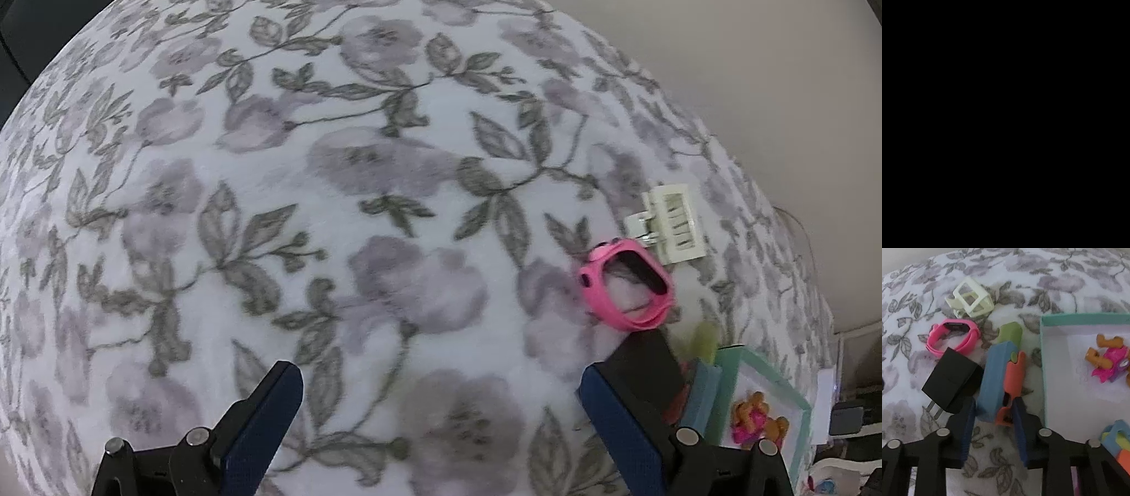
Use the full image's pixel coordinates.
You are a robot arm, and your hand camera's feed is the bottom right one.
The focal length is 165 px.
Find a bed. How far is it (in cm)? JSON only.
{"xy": [1056, 281], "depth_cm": 20.4}
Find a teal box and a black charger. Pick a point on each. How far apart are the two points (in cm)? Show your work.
Teal box: at (1044, 373), depth ~ 12.3 cm
Black charger: at (953, 381), depth ~ 13.9 cm
Offset in the image plane ~ 7.5 cm
Depth offset = 13.9 - 12.3 = 1.6 cm
Straight-line distance = sqrt(offset in the image plane**2 + depth offset**2) = sqrt(7.5**2 + 1.6**2) = 7.7 cm
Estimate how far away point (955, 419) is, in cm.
8.7
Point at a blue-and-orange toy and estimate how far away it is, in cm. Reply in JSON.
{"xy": [1002, 381], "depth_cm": 12.2}
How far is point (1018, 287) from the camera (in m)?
0.213
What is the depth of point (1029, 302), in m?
0.194
